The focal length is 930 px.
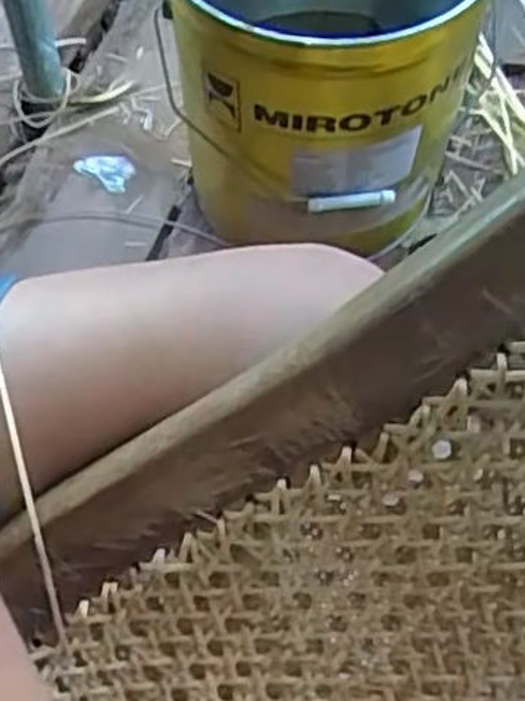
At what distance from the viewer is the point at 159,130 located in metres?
1.125

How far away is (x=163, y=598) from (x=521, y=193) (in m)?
0.214

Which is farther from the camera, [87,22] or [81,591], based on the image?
[87,22]

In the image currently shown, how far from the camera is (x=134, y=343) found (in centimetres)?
39.7

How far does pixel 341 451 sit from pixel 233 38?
0.487m

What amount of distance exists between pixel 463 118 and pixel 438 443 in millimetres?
851

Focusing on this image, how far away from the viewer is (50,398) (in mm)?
397

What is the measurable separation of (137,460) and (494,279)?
6.24 inches

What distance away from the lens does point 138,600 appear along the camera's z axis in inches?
15.40

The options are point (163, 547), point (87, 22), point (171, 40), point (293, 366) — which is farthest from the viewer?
point (87, 22)

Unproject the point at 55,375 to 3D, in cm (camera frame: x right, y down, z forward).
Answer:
(-8.9, 1.1, 39.7)

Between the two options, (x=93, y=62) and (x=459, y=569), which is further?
(x=93, y=62)

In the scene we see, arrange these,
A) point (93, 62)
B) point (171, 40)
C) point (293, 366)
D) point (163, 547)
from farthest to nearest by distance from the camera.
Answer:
point (93, 62) > point (171, 40) > point (163, 547) > point (293, 366)

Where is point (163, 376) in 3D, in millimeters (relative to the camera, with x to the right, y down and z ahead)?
(-42, 11, 392)

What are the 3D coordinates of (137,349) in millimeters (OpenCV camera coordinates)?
(-54, -1, 397)

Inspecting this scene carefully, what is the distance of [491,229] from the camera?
1.021 feet

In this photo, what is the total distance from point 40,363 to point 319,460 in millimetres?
132

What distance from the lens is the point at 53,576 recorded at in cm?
39.7

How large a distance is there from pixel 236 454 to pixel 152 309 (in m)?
0.082

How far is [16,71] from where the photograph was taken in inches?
44.43

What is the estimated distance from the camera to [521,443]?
333 mm

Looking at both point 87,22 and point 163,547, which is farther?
point 87,22

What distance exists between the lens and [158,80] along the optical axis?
45.50 inches
